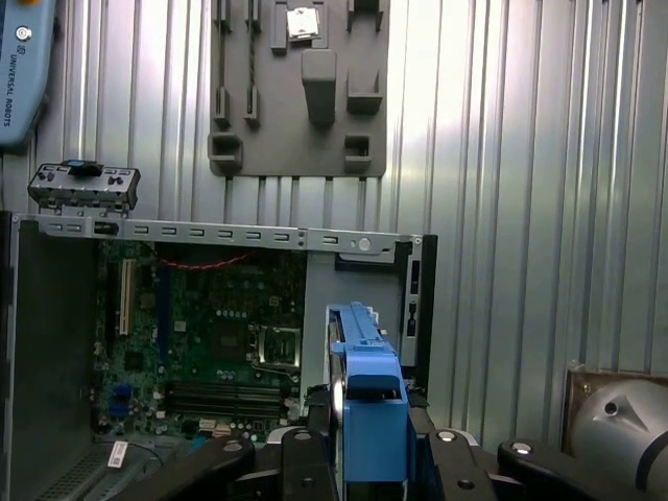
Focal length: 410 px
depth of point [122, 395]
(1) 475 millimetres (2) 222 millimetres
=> 1
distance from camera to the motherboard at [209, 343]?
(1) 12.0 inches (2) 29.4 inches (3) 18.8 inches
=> 3
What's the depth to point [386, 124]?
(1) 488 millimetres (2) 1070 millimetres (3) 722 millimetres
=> 1
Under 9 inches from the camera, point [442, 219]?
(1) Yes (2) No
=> 2
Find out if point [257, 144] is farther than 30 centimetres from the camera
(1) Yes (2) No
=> 1
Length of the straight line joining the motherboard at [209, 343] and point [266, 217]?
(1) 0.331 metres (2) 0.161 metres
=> 2
